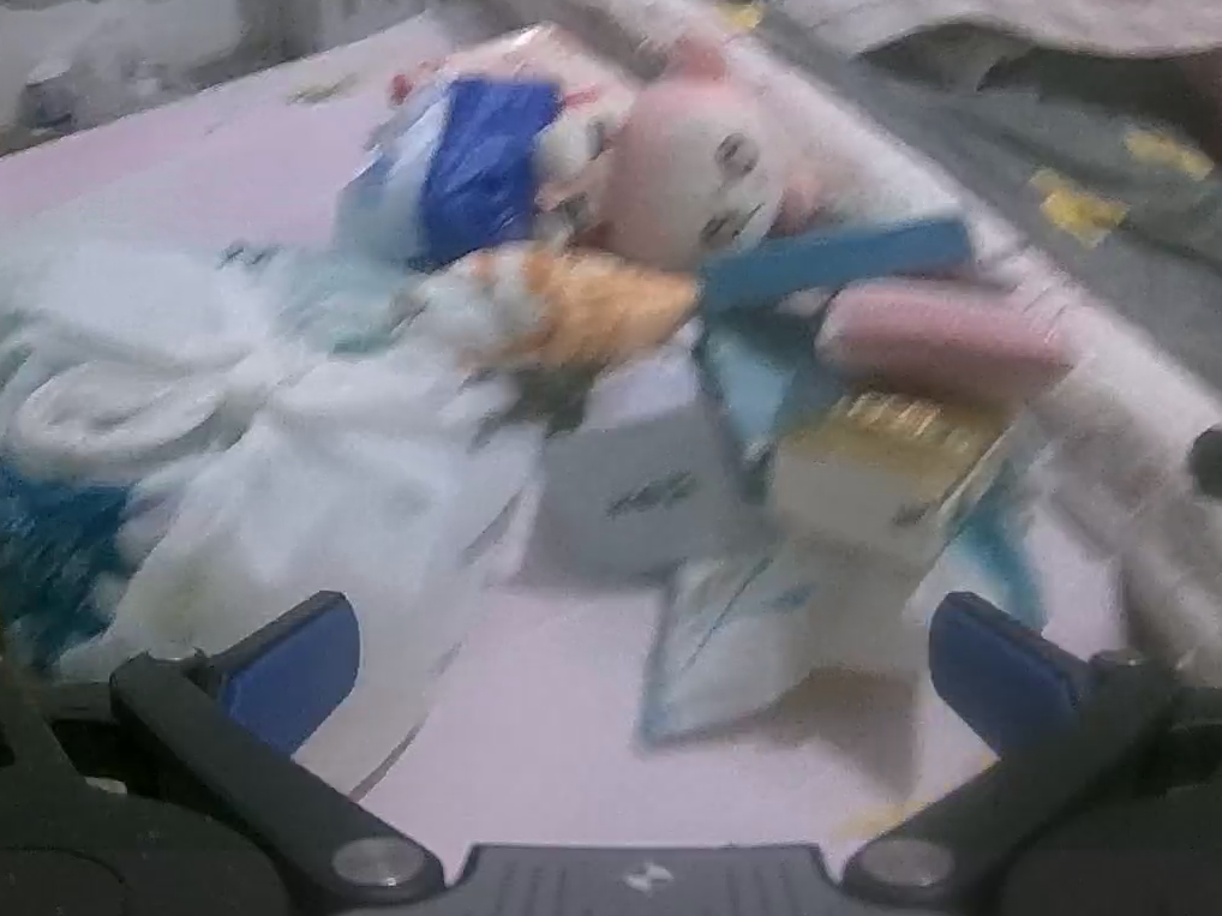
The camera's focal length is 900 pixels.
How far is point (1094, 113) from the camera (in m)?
0.584
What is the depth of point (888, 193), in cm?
40.6
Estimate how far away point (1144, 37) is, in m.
0.595
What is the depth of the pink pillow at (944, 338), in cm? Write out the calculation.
Physical size ≈ 3.7 cm
Edge pixels: (939, 398), (950, 286)
Apparent size = √((950 - 939)² + (398 - 286)²) = 113 px
Distance from the camera = focal length × physical size / apparent size = 900 × 3.7 / 113 = 29.5 cm
